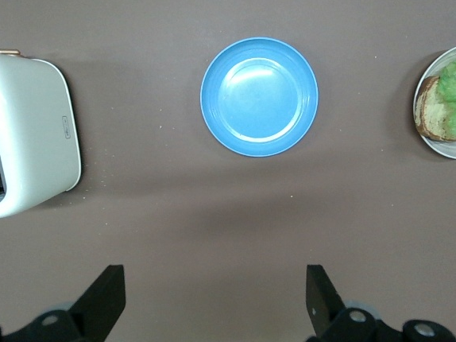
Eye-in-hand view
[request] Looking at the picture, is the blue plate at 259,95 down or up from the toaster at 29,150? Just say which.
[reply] Up
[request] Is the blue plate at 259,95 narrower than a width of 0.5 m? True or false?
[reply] True
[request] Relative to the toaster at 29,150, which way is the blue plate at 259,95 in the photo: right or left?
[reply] Right
